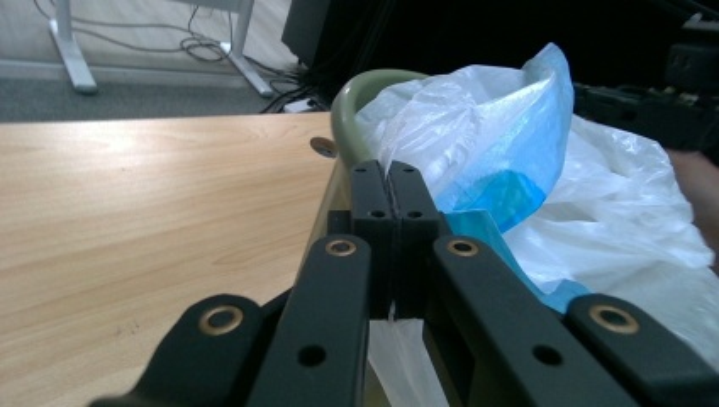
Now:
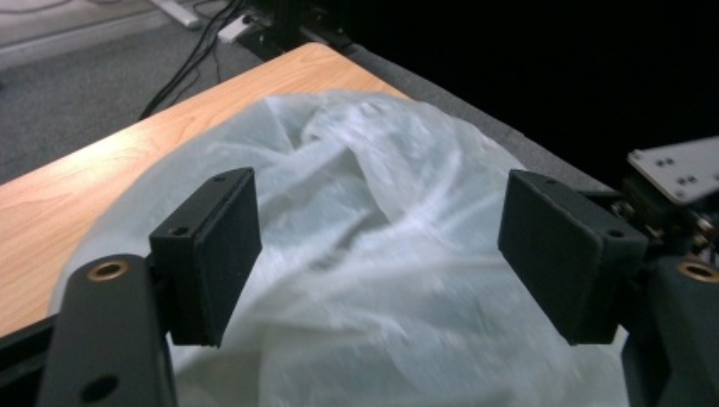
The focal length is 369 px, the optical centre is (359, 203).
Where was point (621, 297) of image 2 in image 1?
on the gripper
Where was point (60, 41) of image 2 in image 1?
[156, 75]
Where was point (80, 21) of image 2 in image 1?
[178, 66]
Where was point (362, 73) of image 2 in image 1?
hidden
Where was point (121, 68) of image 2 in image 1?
[196, 108]
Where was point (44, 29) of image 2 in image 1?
[148, 64]
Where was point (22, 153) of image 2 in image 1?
hidden
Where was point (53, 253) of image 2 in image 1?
[175, 173]
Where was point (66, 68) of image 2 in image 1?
[153, 95]
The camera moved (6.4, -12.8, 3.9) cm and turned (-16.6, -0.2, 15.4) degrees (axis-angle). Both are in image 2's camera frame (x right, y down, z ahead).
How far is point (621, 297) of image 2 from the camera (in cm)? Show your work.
In image 1: it moves with the camera, so can't triangulate
Depth by eye ≈ 7.3 cm
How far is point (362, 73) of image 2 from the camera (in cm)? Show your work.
In image 1: hidden, so can't triangulate
Depth by eye ≈ 57.4 cm
